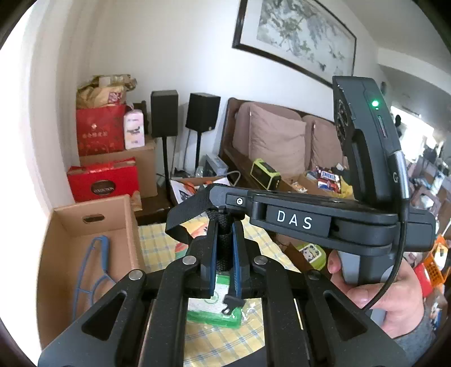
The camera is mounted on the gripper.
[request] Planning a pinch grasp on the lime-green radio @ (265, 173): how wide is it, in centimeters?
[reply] 9.7 cm
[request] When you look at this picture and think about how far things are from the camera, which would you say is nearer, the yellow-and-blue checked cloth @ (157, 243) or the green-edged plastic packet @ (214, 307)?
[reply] The green-edged plastic packet
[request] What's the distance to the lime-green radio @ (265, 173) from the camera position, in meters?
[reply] 0.756 m
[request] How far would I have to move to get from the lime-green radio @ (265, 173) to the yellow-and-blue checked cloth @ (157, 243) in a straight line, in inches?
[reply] 21.0 in
